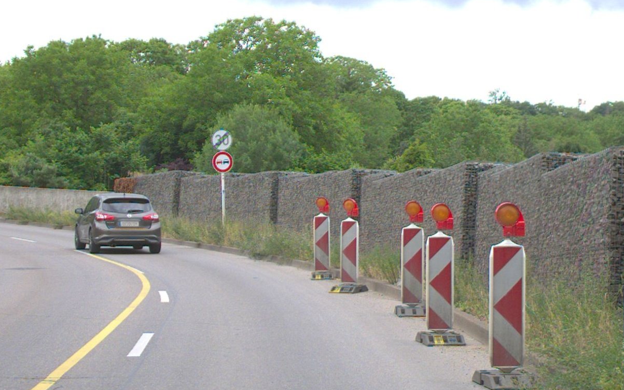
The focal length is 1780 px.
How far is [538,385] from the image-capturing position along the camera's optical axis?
1438 centimetres

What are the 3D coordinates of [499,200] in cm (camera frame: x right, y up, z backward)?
(291, -9, -2763)

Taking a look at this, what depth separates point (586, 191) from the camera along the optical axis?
20.4m

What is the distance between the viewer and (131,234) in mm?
43733

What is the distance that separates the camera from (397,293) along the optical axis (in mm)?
28873

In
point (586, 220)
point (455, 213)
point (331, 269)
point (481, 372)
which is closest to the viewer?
point (481, 372)

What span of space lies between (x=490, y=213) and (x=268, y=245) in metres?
14.8

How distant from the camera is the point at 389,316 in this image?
24.1 metres

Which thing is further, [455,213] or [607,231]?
[455,213]

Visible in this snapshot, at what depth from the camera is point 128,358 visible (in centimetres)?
1760

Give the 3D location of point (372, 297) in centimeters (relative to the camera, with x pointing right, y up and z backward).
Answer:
(97, -163, -2826)

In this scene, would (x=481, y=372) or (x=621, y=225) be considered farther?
(x=621, y=225)

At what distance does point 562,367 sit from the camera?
555 inches

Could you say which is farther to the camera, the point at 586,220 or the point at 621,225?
the point at 586,220

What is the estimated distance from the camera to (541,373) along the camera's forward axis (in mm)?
16434

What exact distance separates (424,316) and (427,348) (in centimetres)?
454

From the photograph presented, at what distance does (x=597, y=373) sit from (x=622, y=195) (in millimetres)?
4847

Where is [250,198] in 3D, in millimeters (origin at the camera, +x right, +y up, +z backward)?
(-1758, -92, -51197)

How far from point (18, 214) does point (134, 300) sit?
4157 cm

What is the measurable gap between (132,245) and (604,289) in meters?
28.6

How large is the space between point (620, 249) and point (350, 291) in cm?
1118

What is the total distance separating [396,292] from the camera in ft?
95.8

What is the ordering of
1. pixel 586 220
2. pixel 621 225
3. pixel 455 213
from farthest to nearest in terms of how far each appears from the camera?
pixel 455 213, pixel 586 220, pixel 621 225
